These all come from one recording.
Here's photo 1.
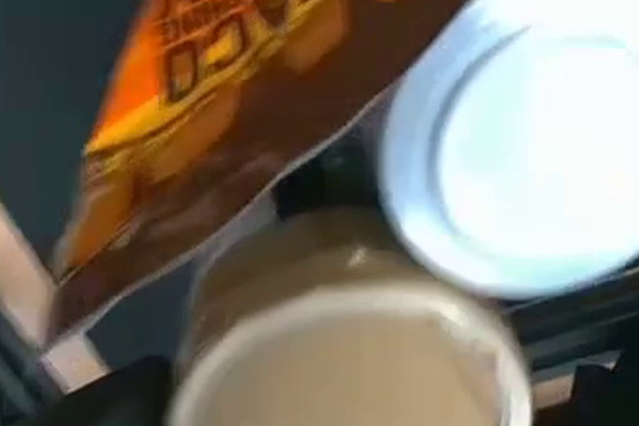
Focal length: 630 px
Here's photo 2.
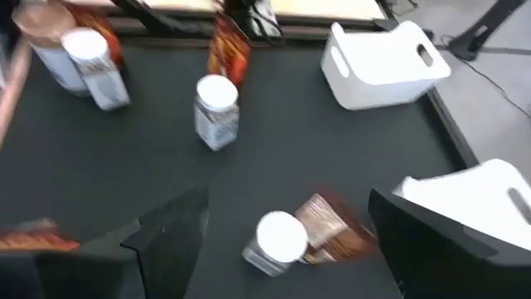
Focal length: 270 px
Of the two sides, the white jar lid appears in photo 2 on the left.
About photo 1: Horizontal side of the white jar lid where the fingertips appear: left
